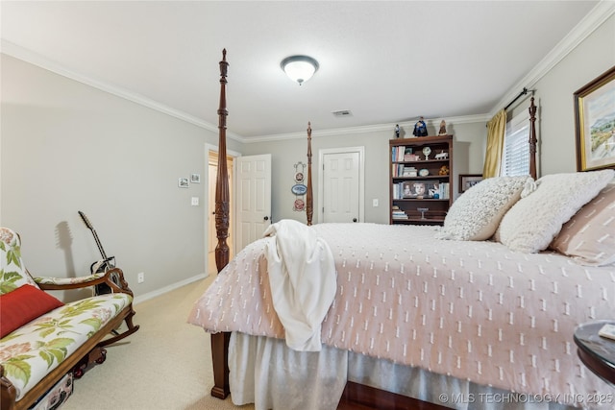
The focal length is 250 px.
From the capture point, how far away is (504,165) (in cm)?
305

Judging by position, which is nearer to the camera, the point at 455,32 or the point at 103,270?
the point at 455,32

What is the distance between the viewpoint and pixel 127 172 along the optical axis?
112 inches

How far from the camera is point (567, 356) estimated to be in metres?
0.90

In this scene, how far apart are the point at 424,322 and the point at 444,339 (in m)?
0.09

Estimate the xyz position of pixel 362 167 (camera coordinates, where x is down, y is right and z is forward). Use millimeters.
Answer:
(-637, 939, 4211)

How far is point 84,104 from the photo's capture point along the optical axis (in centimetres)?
246

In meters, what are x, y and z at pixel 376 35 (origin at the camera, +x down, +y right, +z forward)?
(-1.27, 0.51, 1.85)

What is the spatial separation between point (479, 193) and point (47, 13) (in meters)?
3.10

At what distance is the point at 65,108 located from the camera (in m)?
2.32

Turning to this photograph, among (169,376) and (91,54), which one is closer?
(169,376)

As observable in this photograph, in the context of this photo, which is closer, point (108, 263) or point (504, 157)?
point (108, 263)

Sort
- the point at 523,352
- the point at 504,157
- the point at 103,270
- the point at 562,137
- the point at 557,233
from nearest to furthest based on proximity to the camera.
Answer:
the point at 523,352 → the point at 557,233 → the point at 562,137 → the point at 103,270 → the point at 504,157

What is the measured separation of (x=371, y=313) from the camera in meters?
1.14

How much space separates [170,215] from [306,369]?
286cm

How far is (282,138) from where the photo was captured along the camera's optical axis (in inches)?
184

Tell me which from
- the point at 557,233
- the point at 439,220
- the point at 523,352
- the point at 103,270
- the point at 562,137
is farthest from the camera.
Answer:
the point at 439,220

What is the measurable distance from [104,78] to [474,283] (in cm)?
348

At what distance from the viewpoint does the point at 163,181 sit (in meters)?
3.26

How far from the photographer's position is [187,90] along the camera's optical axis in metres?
2.79

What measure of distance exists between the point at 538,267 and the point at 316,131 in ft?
12.6

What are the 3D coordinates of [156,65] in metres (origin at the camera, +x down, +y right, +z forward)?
(-1.27, -1.38, 2.27)

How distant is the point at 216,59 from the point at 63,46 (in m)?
1.17
